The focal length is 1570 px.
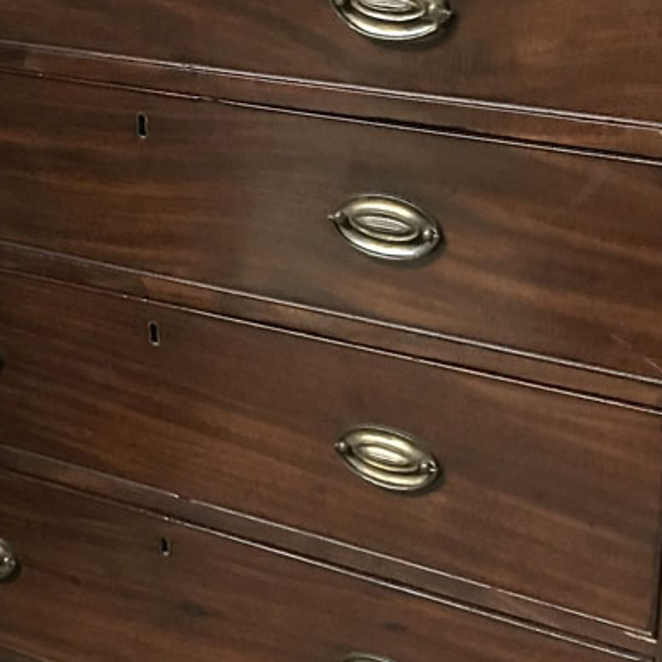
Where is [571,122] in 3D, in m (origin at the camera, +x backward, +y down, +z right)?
(-0.99, -0.13, 0.15)

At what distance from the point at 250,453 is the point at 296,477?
4 centimetres

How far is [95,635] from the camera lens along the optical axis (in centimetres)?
138

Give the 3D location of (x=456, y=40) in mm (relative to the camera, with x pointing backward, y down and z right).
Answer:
(-1005, -183, 79)

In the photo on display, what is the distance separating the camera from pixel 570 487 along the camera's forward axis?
42.2 inches

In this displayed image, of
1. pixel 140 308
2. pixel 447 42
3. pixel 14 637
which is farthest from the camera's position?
pixel 14 637

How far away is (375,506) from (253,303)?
0.18m

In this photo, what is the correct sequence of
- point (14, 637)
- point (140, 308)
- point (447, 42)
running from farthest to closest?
point (14, 637)
point (140, 308)
point (447, 42)

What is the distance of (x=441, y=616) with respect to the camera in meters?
1.17

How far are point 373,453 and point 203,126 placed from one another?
0.27 m

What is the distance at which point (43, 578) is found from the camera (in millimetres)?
1388

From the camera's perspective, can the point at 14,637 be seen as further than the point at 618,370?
Yes

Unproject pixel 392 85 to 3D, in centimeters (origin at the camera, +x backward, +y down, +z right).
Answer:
(-104, -16, 4)

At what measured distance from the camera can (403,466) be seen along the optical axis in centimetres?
114

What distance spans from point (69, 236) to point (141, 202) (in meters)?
0.08

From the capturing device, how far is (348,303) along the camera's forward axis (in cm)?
112

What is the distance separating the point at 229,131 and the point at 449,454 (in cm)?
28

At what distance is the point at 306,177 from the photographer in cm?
110

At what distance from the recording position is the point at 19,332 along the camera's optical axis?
129 centimetres

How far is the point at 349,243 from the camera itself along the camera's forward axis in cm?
110

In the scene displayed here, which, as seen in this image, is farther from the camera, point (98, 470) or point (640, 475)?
point (98, 470)

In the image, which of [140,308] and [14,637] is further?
[14,637]
